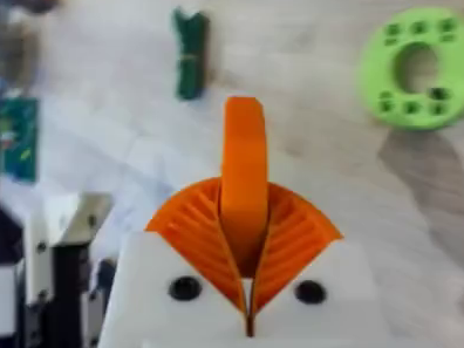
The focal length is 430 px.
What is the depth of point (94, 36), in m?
0.636
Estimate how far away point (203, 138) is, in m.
0.486
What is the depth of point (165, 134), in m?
0.529
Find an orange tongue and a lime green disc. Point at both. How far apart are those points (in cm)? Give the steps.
Orange tongue: at (243, 204), depth ≈ 14.7 cm
Lime green disc: at (425, 27), depth ≈ 31.2 cm
Difference in the image plane ≈ 17.9 cm
Depth difference = 31.2 − 14.7 = 16.5 cm
Distance = √(difference in the image plane² + depth difference²) = √(17.9² + 16.5²) = 24.3 cm
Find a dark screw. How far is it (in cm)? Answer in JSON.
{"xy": [311, 291], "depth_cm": 11.5}
